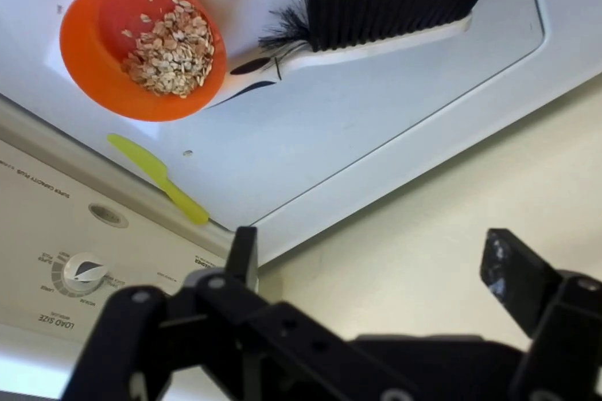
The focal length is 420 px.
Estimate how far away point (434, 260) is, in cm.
57.3
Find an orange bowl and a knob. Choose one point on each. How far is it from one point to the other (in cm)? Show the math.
Orange bowl: at (105, 10), depth ≈ 33.3 cm
Knob: at (85, 269), depth ≈ 42.1 cm
Difference in the image plane ≈ 22.9 cm
Depth difference = 42.1 − 33.3 = 8.8 cm
Total distance = √(difference in the image plane² + depth difference²) = √(22.9² + 8.8²) = 24.5 cm
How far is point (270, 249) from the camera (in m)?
0.633
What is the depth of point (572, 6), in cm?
42.1
